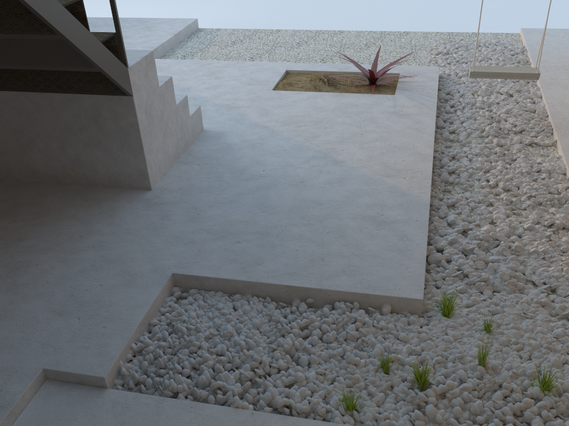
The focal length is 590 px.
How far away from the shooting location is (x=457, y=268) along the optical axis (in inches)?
113

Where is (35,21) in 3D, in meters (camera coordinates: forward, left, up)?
(2.65, 1.08, 0.82)

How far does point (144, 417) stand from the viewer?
85.1 inches

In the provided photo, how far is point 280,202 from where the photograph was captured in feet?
11.2

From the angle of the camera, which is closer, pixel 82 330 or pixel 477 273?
pixel 82 330

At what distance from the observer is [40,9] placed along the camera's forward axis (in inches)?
98.6

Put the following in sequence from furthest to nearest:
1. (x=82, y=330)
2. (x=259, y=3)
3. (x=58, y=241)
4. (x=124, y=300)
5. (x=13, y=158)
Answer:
(x=259, y=3) > (x=13, y=158) > (x=58, y=241) > (x=124, y=300) > (x=82, y=330)

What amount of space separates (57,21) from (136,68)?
73 centimetres

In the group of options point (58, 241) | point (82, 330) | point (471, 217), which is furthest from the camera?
point (471, 217)

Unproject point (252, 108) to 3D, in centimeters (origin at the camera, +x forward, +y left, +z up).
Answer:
(471, 25, 81)

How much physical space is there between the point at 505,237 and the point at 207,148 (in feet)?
6.69

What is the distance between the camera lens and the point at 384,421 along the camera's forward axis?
6.98ft

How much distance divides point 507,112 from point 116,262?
323 centimetres

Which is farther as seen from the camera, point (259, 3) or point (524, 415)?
point (259, 3)

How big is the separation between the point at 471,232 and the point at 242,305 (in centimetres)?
133

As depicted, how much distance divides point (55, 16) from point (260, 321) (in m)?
1.58

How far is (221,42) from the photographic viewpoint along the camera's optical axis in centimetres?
684

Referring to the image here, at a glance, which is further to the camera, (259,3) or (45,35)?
(259,3)

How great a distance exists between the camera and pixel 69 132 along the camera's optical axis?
11.6 feet

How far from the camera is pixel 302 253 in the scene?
295 cm

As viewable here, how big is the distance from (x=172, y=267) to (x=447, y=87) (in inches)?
128

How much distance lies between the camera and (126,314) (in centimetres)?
260

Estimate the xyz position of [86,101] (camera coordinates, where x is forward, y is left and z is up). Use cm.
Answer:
(340, 111, 62)
